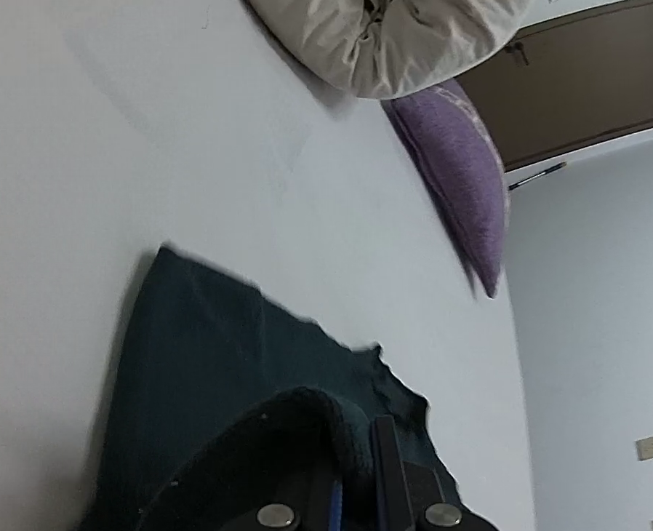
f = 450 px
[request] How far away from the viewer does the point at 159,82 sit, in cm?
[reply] 25.5 cm from the camera.
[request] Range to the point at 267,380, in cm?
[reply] 24.6 cm.
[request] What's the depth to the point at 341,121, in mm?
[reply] Approximately 513 mm.
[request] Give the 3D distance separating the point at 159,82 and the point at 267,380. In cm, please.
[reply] Roughly 19.6 cm in a straight line.
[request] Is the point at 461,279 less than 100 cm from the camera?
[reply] Yes.
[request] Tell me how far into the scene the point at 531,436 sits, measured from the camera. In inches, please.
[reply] It's about 59.5 in away.
